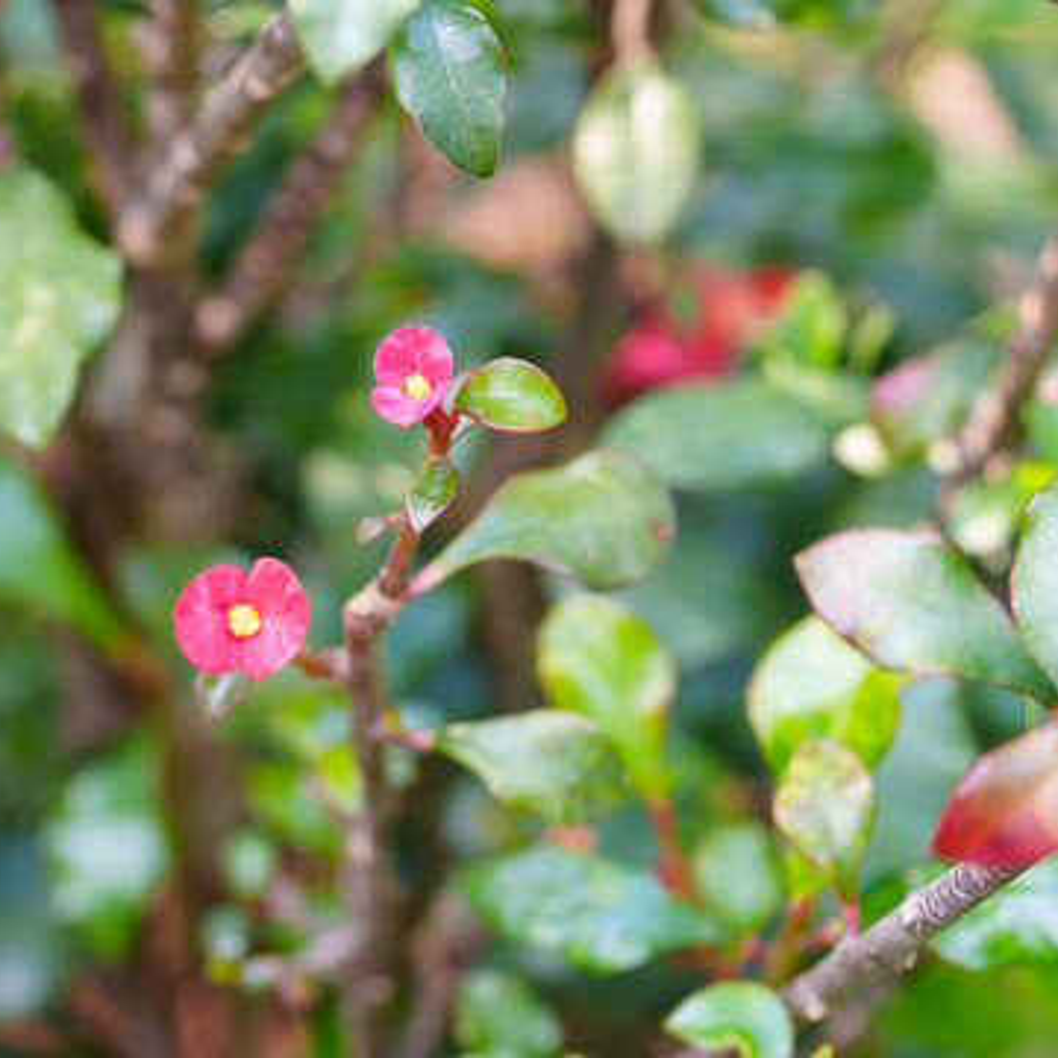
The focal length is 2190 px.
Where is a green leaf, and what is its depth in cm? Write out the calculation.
Location: (22, 307)
Opposite edges: (16, 439), (30, 171)
Size in the image = √((30 − 16)² + (439 − 171)²) = 268 px
Actual size ≈ 5.6 cm
Distance = focal length × actual size ÷ size in the image = 2190 × 5.6 ÷ 268 = 45.8 cm
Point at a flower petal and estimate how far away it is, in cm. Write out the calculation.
Location: (274, 618)
Opposite edges: (268, 674), (283, 562)
Size in the image = √((283 − 268)² + (674 − 562)²) = 113 px
Actual size ≈ 1.9 cm
Distance = focal length × actual size ÷ size in the image = 2190 × 1.9 ÷ 113 = 36.8 cm
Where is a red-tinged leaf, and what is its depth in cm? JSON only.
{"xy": [1030, 794], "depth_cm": 32.7}
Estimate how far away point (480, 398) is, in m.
0.36
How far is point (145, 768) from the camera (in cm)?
61.7
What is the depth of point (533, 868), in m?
0.47
